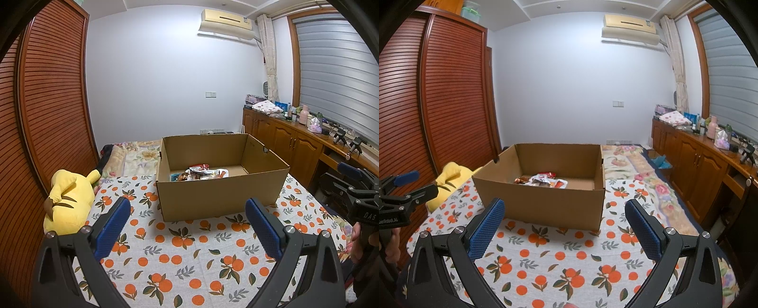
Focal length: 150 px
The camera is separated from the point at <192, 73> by 72.8 in.
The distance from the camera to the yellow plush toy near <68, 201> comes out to 15.9 in.
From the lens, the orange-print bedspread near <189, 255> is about 9.2 in away.
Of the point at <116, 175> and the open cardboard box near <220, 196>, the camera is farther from the point at <116, 175>.
